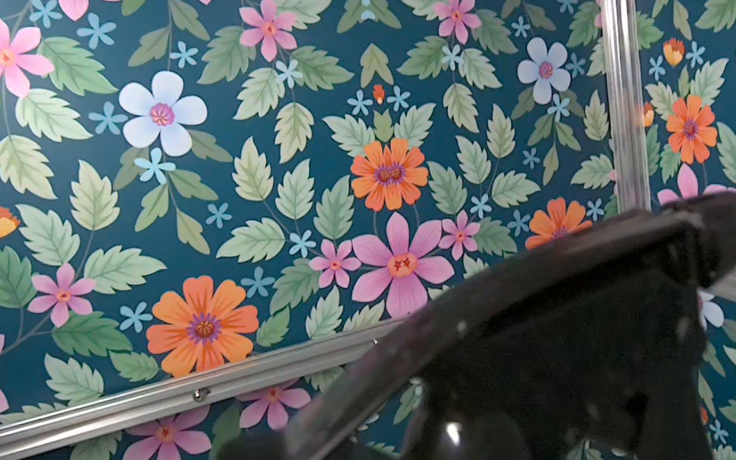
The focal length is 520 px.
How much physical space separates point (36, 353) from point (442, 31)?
0.590 metres

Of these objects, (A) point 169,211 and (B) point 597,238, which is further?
(A) point 169,211

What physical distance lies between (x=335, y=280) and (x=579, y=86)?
44.8 centimetres

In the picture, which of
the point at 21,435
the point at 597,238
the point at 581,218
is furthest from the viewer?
the point at 581,218

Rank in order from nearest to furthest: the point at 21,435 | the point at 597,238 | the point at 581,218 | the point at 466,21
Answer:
the point at 597,238
the point at 21,435
the point at 466,21
the point at 581,218

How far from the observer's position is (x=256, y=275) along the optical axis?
66.3 centimetres

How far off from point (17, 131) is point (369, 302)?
0.423 m

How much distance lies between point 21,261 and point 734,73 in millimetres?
823

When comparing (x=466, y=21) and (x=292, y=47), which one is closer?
(x=292, y=47)

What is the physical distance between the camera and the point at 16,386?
62.3 cm

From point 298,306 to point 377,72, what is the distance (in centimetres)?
29.7

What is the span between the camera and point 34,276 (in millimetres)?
612

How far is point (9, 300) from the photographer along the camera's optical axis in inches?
24.03

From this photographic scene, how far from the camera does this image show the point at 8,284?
608mm

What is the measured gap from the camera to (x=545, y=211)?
743 mm

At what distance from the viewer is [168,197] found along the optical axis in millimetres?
631

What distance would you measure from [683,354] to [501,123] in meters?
0.655

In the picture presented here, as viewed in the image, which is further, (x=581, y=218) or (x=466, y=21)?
(x=581, y=218)

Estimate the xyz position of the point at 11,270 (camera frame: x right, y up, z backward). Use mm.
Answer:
(-364, -36, -607)

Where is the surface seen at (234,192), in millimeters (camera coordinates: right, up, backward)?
(-151, 45, -646)

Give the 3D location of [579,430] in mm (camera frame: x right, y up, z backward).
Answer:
(37, -32, -85)

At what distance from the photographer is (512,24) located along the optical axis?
700mm

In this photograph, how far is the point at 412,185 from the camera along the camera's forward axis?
2.270 ft
